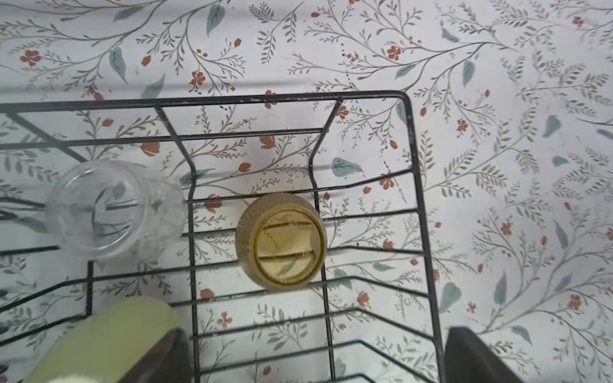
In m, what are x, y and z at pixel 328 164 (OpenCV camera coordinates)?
(0.022, -0.027, 0.340)

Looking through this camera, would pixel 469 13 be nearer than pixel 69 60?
No

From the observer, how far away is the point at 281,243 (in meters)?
0.225

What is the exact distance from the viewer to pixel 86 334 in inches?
8.20

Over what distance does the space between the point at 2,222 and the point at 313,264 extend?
0.872ft

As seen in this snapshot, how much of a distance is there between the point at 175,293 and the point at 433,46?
355mm

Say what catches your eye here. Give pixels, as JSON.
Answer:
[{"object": "clear glass", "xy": [113, 211]}]

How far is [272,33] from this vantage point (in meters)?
0.341

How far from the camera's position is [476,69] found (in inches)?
14.66

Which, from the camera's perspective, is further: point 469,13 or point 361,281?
point 469,13

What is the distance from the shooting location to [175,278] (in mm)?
313

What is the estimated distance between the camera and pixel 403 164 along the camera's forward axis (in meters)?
0.352

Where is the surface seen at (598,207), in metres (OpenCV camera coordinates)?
(0.341, 0.017, 0.382)

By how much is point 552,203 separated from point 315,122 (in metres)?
0.284

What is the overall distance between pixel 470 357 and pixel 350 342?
10.44 inches

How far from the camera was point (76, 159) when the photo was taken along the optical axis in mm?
307

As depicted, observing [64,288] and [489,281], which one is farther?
[489,281]

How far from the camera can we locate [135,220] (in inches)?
8.49
